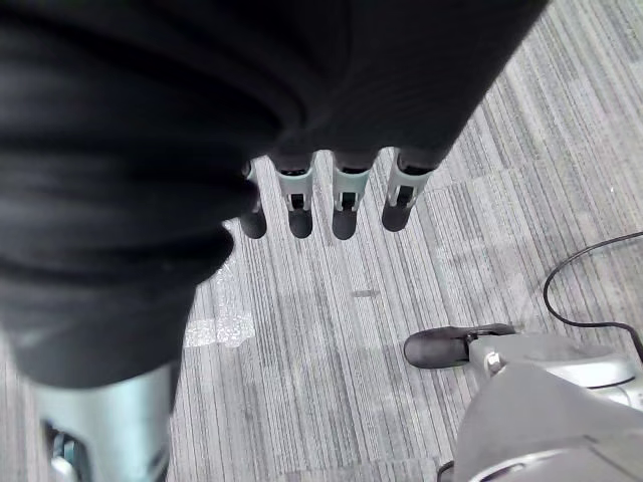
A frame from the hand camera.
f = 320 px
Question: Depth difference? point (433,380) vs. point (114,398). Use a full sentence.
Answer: The front-to-back separation from point (114,398) back to point (433,380) is 515 mm.

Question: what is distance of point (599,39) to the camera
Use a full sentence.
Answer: As far as I can tell, point (599,39) is 620 mm from the camera.

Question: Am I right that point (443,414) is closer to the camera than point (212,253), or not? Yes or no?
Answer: No

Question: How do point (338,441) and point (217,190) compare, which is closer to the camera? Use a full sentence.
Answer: From the camera's viewpoint, the closer of point (338,441) and point (217,190) is point (217,190).

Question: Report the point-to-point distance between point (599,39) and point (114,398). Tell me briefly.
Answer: Straight-line distance, point (599,39) to point (114,398): 956 mm.

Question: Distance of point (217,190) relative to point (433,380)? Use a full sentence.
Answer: The real-world distance between point (433,380) and point (217,190) is approximately 631 mm.

